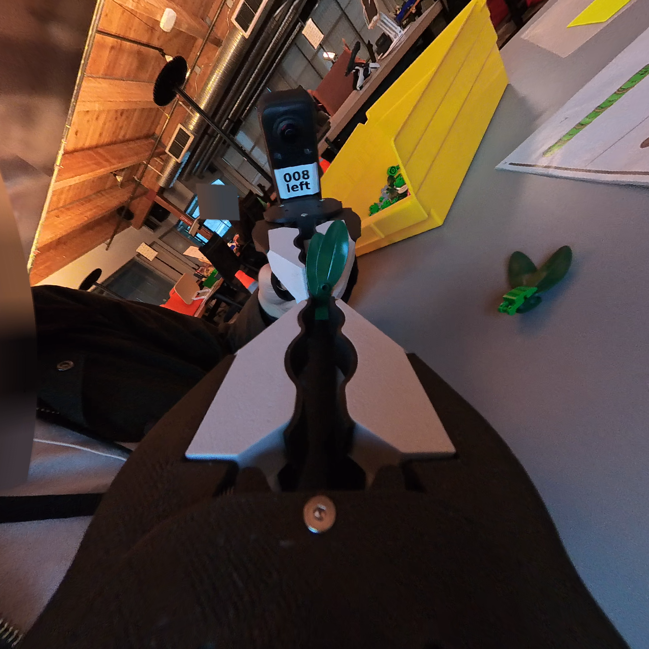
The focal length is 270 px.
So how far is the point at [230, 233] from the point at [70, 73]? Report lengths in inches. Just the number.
77.6
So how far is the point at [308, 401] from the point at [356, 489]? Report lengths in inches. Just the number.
3.4
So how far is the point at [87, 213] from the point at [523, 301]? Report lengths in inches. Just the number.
257.0
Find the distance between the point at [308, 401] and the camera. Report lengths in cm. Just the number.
25.1
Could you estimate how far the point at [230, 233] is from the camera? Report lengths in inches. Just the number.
138.8
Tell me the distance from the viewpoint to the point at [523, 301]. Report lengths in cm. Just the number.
16.0
